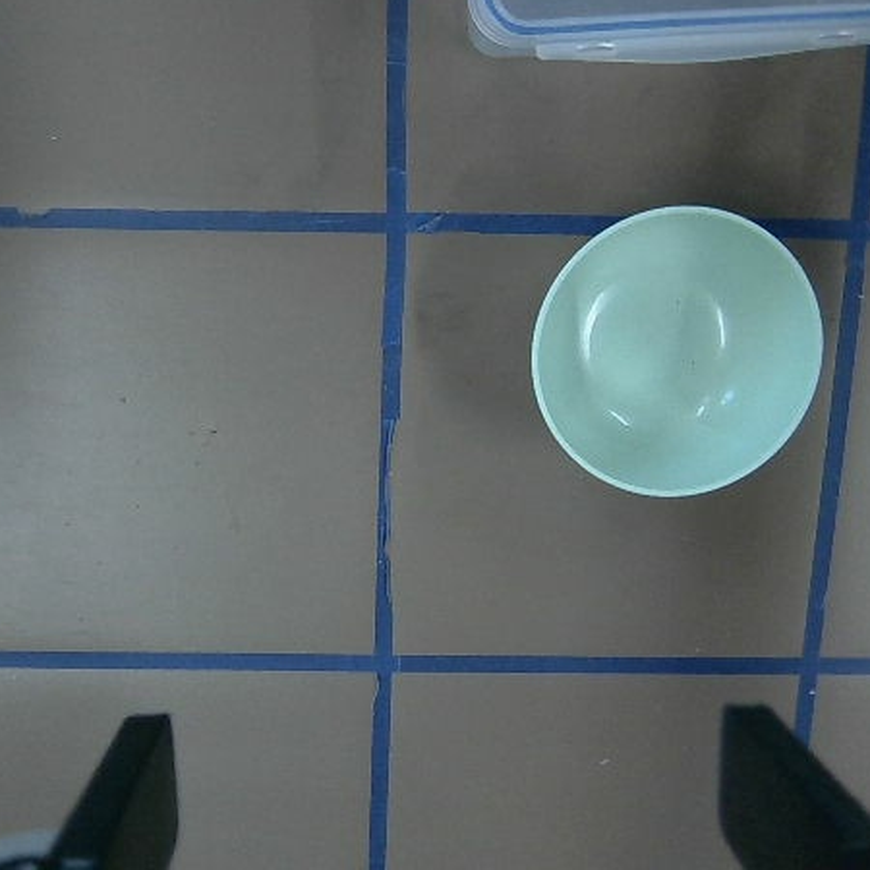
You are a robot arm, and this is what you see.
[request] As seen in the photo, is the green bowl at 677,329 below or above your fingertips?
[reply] above
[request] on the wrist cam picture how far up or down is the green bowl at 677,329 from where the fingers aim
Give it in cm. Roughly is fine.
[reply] 6 centimeters up
